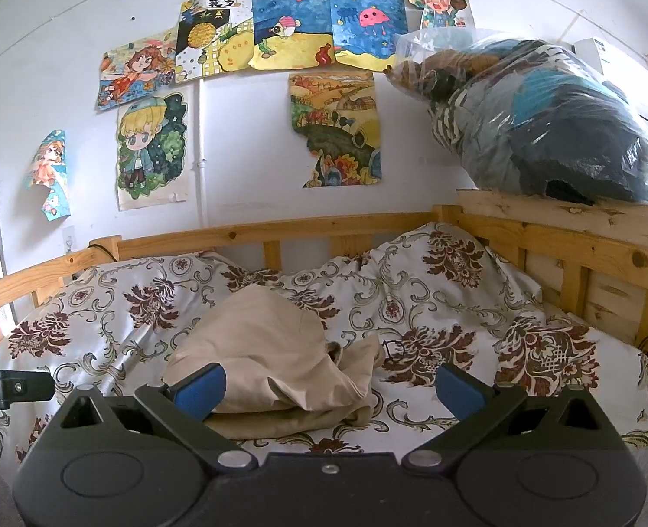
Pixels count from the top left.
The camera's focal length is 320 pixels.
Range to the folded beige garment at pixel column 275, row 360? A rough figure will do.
16 inches
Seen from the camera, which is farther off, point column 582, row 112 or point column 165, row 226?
Point column 165, row 226
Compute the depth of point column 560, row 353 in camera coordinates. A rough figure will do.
12 inches
